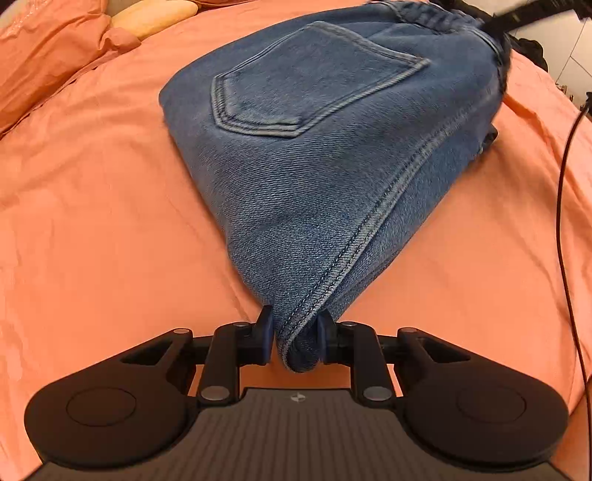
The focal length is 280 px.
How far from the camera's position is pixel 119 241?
0.636 feet

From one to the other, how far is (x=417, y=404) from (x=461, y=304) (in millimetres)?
139

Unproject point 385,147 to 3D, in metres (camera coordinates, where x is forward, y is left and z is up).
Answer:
(0.150, -0.052, 0.058)

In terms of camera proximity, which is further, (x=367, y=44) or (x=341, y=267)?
(x=367, y=44)

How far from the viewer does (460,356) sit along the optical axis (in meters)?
0.072

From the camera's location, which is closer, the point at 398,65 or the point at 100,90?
the point at 398,65

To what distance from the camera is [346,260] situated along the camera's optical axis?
0.133 meters

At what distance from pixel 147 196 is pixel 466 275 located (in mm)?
260

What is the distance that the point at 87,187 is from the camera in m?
0.225

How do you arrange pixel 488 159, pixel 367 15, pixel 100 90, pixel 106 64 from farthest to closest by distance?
1. pixel 106 64
2. pixel 100 90
3. pixel 488 159
4. pixel 367 15

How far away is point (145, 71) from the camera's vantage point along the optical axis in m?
0.325

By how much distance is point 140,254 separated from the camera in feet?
0.612

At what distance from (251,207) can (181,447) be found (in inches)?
4.96

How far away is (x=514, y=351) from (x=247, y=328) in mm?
197

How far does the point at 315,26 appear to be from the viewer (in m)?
0.196

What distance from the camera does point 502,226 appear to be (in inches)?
7.72

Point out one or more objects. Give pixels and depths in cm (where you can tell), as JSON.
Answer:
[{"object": "black cable", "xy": [558, 221]}, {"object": "orange bed sheet", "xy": [92, 221], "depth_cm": 20.5}]

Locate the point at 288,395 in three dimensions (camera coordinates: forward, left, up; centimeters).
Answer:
(6.1, 0.2, -3.7)
